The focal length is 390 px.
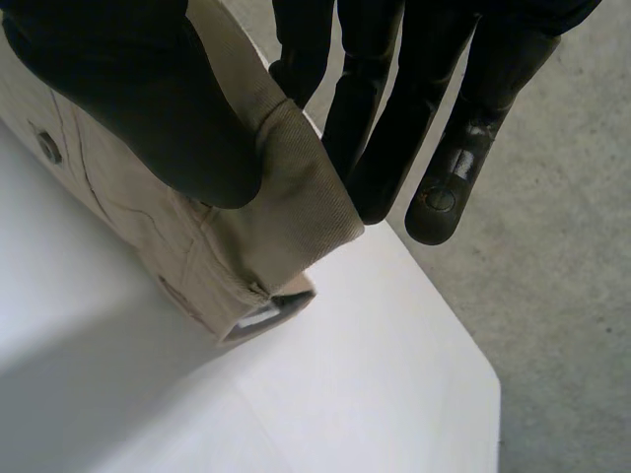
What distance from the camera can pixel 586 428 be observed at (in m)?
0.72

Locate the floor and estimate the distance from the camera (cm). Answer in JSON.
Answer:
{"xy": [552, 247], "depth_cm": 67.9}

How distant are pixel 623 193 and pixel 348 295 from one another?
481 millimetres

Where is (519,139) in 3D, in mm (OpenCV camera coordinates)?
(356, -162, 664)

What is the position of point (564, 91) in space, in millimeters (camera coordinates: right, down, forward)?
(407, -229, 620)

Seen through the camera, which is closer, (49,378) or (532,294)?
(49,378)

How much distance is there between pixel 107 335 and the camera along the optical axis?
27.9 centimetres

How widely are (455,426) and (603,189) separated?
0.45 meters

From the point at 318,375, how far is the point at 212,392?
12.7 centimetres

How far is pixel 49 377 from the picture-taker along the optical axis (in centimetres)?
24.0

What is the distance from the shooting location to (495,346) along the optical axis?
30.07 inches

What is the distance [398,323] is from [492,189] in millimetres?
313

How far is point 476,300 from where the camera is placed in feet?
2.49

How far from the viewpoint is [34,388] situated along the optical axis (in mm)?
232

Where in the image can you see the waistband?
(287,188)

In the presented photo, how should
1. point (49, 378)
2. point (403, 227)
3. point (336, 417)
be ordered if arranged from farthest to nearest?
point (403, 227), point (336, 417), point (49, 378)

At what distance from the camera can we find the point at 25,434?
0.22m

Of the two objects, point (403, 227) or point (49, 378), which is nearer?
point (49, 378)

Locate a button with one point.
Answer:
[44, 148]

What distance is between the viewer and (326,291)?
50.0 centimetres
